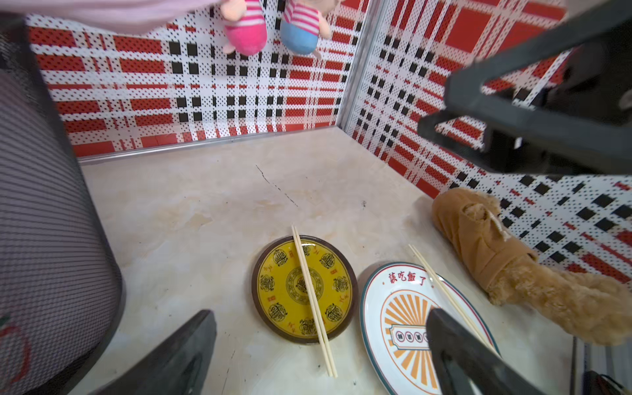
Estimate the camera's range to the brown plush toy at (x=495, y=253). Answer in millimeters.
367 millimeters
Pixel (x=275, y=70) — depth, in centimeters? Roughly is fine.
57 centimeters
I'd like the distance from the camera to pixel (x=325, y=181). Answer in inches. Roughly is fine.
21 inches
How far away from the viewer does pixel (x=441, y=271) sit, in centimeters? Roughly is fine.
41 centimeters
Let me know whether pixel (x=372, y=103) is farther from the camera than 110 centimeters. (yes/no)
no
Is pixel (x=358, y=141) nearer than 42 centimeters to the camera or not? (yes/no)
no
